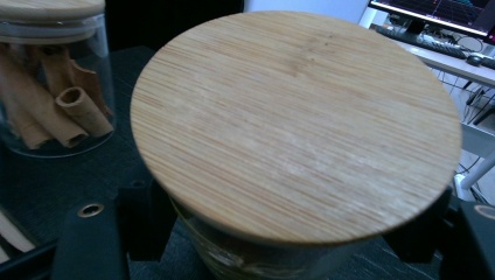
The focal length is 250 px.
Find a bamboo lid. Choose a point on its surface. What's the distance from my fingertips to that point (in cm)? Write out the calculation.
Where the fingertips would meet: at (266, 159), depth ≈ 11.2 cm
Bamboo lid: at (298, 130), depth ≈ 4.3 cm
Ahead = object depth - fingertip depth = 4.3 - 11.2 = -6.9 cm
Right of the fingertips ≈ 0.0 cm
Down from the fingertips ≈ -1.0 cm
Distance = √(ahead² + right² + down²) = √((-6.9)² + 0.0² + (-1.0)²) = 7.0 cm
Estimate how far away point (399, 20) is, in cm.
152.9
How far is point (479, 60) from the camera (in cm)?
117.8
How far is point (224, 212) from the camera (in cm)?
3.5
